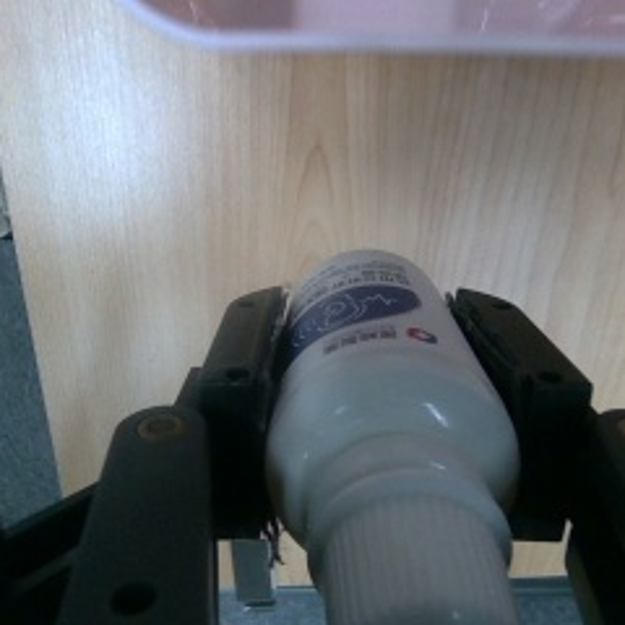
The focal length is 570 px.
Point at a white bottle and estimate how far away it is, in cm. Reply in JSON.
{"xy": [391, 446], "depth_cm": 6.5}
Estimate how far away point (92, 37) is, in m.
0.207
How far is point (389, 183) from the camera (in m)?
0.236
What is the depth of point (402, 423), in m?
0.068
